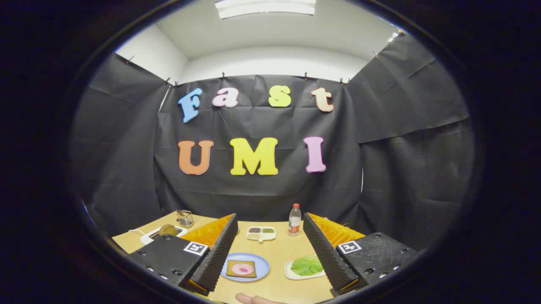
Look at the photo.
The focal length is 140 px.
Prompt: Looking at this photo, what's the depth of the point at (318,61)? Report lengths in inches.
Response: 46.0

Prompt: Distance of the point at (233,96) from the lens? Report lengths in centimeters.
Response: 103.3

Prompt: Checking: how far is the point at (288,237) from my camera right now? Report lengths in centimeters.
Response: 61.1

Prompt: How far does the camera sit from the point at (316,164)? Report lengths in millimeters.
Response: 1019

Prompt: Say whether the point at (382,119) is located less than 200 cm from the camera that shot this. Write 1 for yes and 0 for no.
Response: 1

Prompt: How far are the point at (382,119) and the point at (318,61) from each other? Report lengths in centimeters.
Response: 109.1

